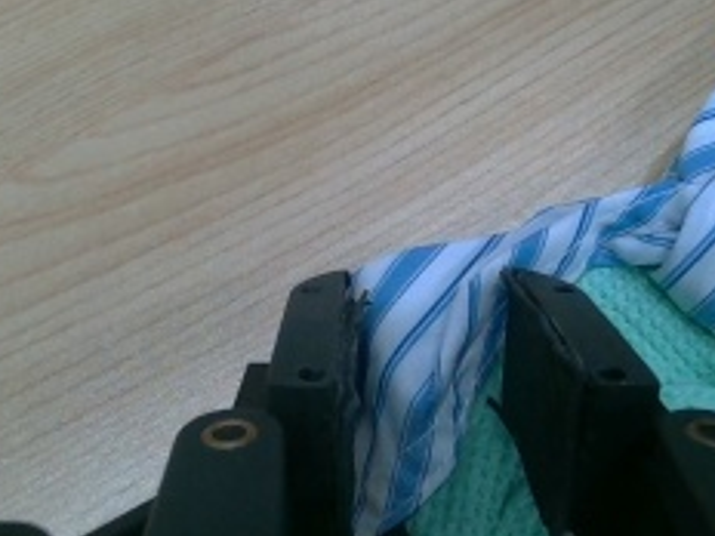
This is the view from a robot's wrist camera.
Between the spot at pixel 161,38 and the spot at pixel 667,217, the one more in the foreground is the spot at pixel 667,217.
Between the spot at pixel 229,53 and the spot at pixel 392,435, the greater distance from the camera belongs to the spot at pixel 229,53.
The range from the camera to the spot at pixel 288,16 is one hundred forty-one millimetres.
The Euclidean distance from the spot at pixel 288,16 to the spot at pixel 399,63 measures twenty-six millimetres.
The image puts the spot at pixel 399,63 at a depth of one hundred thirty-eight millimetres.
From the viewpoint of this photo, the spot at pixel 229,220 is one hundred twenty-five millimetres away.
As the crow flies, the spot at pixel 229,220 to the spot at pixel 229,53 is thirty-seven millimetres.
